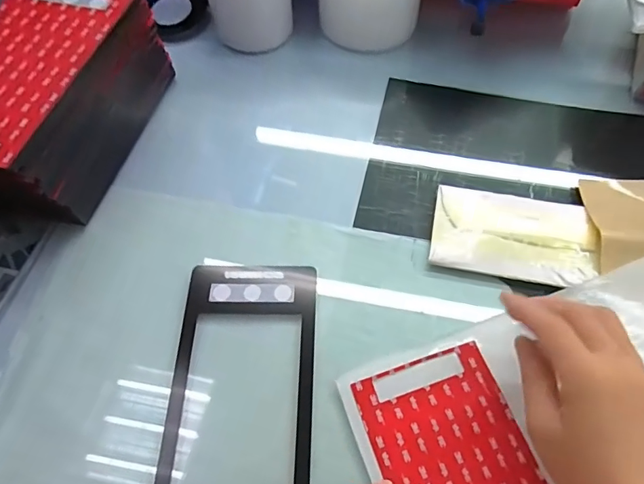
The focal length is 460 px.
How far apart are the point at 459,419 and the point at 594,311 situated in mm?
115

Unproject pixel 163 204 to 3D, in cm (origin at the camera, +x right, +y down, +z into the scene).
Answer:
(-14.0, -3.3, 42.3)

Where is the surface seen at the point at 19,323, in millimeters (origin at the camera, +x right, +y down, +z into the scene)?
(-235, 64, 373)

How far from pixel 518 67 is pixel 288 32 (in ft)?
0.956

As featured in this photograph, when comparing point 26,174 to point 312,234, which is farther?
point 312,234

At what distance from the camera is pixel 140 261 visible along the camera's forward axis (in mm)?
396

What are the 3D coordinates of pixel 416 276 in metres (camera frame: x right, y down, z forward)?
(0.079, 0.029, 0.381)

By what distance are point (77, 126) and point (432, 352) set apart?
12.68 inches

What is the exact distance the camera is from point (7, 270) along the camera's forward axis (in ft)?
1.302

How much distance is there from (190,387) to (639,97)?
517 mm

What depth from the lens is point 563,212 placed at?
0.390 metres

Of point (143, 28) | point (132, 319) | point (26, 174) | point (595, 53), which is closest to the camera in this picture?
point (26, 174)

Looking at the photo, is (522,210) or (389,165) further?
(389,165)

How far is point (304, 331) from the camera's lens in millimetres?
353

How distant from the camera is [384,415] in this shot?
31.8cm

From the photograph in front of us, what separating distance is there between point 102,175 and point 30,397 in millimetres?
190

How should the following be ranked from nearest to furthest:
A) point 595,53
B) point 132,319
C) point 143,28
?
point 132,319
point 143,28
point 595,53

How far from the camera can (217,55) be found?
0.534 meters

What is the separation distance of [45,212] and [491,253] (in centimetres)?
38.3

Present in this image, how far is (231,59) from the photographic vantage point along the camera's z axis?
538mm

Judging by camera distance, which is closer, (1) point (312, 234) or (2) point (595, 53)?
(1) point (312, 234)

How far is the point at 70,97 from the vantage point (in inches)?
14.18

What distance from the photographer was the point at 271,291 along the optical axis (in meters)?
0.369
